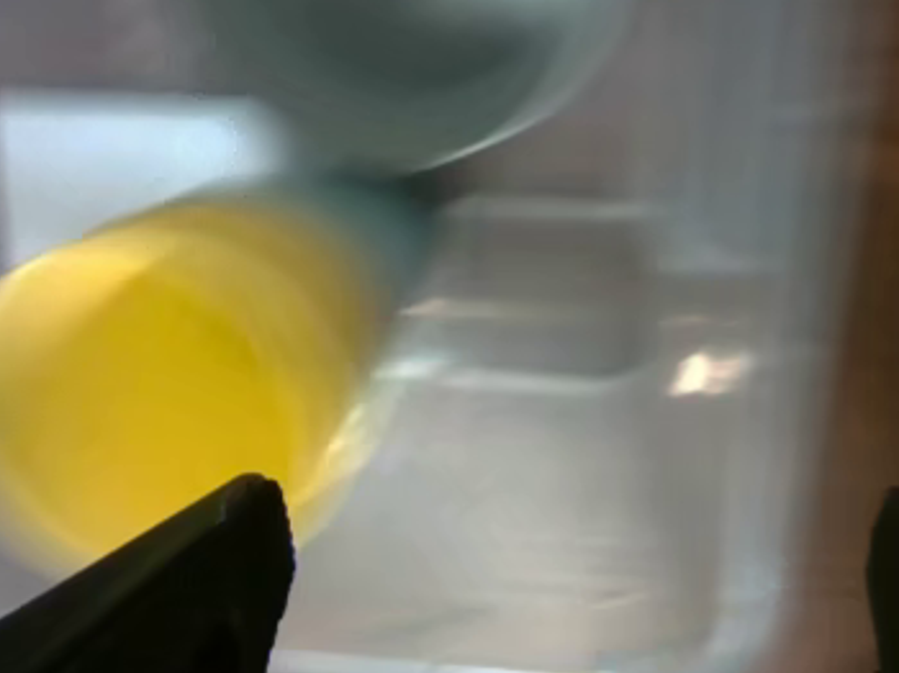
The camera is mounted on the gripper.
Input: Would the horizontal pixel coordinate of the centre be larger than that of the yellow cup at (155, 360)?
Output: Yes.
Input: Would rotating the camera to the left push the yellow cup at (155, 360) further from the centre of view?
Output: No.
